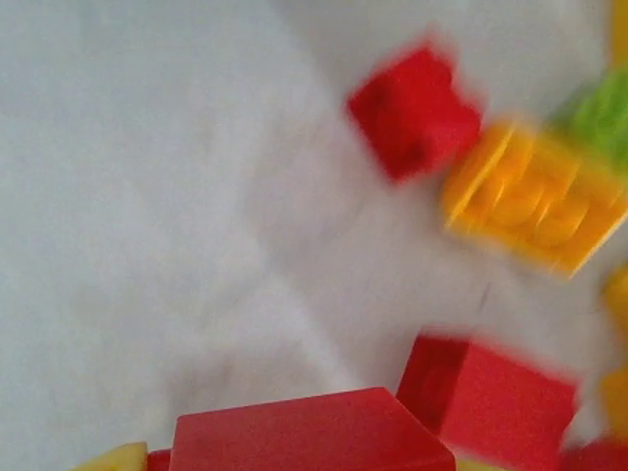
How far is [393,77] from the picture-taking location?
0.156 metres

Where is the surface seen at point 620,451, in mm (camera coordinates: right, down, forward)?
(99, 70, 181)

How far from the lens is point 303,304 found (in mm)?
173

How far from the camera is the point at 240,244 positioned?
0.557 ft

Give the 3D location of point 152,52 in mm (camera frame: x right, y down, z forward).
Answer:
(-48, -54, 169)

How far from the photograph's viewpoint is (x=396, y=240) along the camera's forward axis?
18.5 centimetres

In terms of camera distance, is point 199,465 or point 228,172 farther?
point 228,172

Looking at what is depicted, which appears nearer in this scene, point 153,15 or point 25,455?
point 25,455

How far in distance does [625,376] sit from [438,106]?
12.1 centimetres

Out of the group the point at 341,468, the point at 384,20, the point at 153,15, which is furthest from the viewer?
the point at 384,20

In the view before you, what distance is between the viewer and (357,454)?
75 millimetres

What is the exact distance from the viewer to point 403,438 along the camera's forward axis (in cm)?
7.9

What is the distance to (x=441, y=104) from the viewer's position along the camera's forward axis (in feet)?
0.520

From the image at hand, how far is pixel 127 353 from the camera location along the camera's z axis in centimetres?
15.7

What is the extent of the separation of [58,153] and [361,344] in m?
0.105

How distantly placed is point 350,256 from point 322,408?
3.46 inches

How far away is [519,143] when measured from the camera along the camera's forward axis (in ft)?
0.531

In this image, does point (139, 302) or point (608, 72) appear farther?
point (608, 72)

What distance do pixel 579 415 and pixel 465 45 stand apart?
0.135 metres

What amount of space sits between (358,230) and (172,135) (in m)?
0.064

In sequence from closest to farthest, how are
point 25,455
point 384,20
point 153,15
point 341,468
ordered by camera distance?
point 341,468 → point 25,455 → point 153,15 → point 384,20

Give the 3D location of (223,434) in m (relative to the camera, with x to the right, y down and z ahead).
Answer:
(-0.014, 0.031, 0.087)

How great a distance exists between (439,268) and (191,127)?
0.297ft
